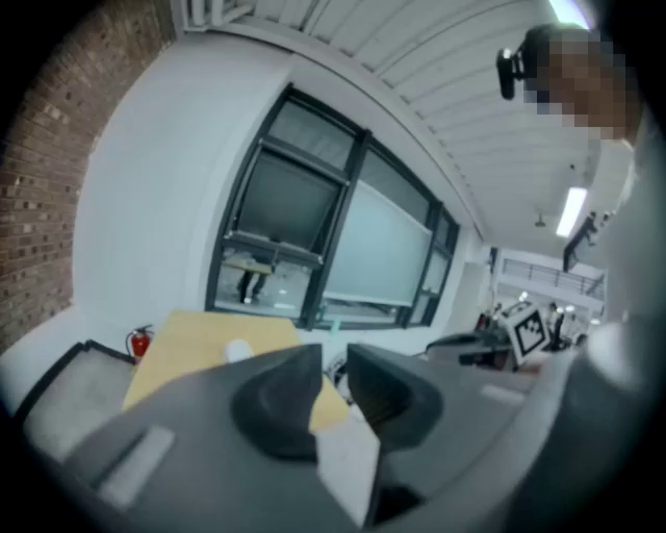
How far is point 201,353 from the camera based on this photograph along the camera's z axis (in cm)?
39.0

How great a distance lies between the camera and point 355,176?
4.534 feet

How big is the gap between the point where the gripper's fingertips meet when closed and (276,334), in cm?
68.2

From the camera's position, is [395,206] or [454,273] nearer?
[395,206]

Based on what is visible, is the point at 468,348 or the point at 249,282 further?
the point at 249,282

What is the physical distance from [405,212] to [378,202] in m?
0.482

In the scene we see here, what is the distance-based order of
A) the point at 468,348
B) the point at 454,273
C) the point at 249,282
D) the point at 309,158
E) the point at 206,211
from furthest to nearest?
the point at 454,273 → the point at 249,282 → the point at 309,158 → the point at 206,211 → the point at 468,348

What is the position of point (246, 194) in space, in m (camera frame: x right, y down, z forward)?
(-0.772, -0.641, 1.209)

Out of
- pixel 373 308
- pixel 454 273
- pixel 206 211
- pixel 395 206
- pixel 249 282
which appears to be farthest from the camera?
pixel 454 273

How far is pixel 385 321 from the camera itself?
2288 millimetres

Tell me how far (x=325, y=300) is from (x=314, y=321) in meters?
0.322

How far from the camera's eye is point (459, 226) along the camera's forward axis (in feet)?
8.479

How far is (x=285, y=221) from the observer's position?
1452mm

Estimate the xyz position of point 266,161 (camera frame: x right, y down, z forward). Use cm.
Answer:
(-57.6, -90.5, 114.7)

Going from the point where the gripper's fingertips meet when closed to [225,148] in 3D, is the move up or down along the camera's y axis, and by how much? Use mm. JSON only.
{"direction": "up", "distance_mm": 756}

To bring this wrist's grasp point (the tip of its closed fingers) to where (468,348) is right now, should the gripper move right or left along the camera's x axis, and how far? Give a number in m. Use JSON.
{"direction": "right", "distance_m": 0.195}

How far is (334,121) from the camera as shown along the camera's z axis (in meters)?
1.317

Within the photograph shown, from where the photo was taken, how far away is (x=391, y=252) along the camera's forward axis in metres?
1.897

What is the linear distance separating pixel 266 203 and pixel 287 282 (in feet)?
2.609

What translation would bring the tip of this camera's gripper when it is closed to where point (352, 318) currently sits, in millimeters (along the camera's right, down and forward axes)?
(231, 610, 1847)

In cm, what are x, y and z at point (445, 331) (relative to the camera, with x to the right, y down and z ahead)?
(198.8, 115.4, 232.2)

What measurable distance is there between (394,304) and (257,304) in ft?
5.739

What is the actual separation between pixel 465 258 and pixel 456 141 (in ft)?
6.640

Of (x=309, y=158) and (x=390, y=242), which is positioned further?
(x=390, y=242)

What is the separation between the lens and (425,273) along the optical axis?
2.193 meters

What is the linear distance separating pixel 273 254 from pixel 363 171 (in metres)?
1.350

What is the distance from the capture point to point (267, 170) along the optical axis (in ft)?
3.883
